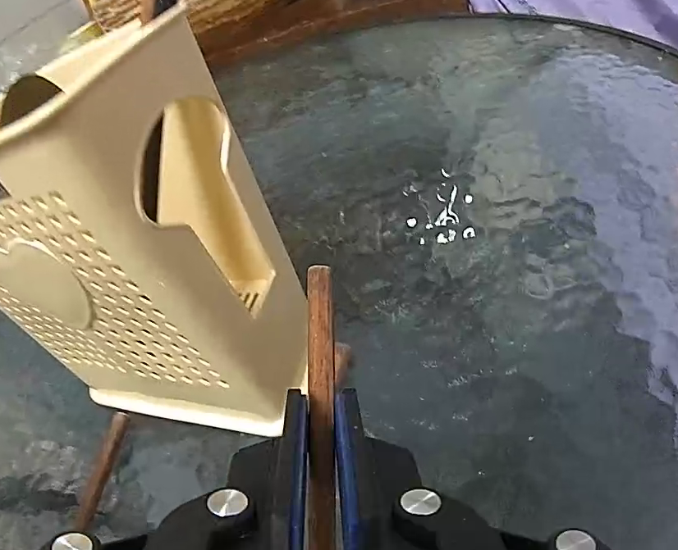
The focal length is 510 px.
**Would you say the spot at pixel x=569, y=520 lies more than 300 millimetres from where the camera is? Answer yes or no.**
No

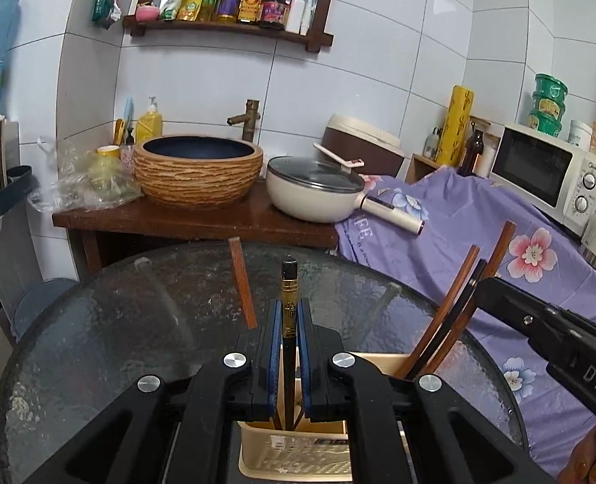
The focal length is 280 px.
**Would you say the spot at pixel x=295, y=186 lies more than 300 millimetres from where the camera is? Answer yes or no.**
Yes

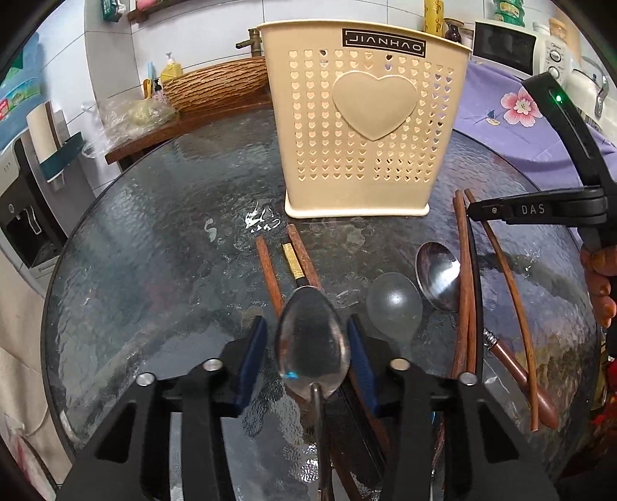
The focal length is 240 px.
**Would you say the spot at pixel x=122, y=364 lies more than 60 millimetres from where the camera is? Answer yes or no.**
Yes

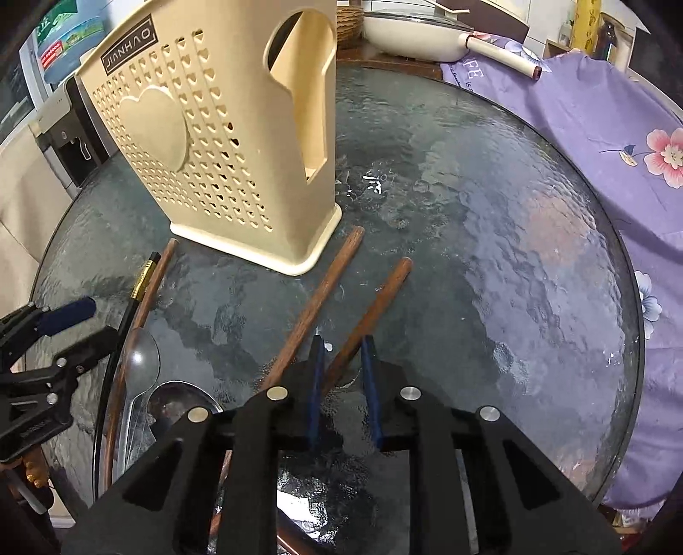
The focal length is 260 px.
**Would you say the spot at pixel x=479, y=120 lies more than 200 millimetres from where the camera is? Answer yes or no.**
Yes

